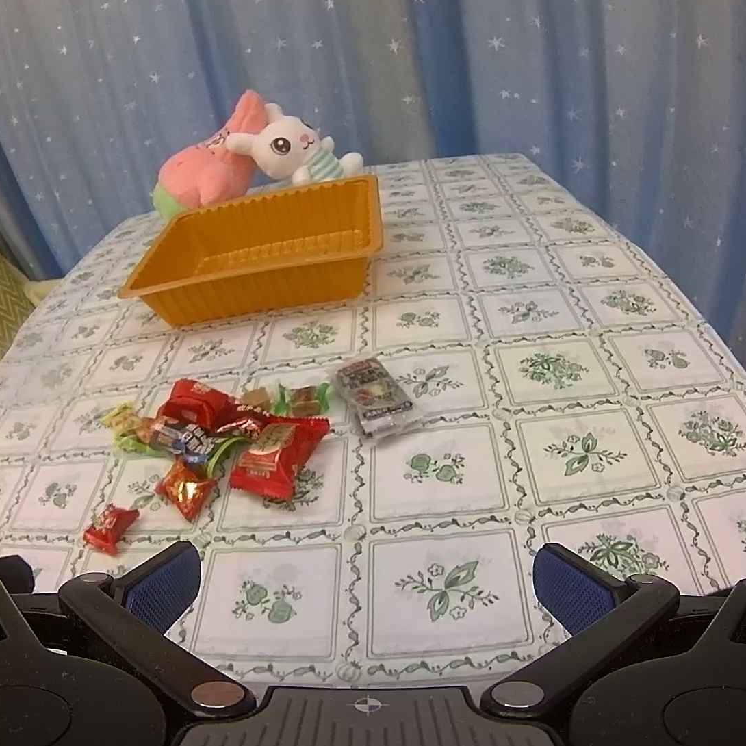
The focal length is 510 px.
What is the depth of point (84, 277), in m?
0.705
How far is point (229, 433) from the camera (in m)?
0.365
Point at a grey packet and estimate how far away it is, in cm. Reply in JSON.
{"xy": [374, 400], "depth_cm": 36.0}
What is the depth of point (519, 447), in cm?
33.1
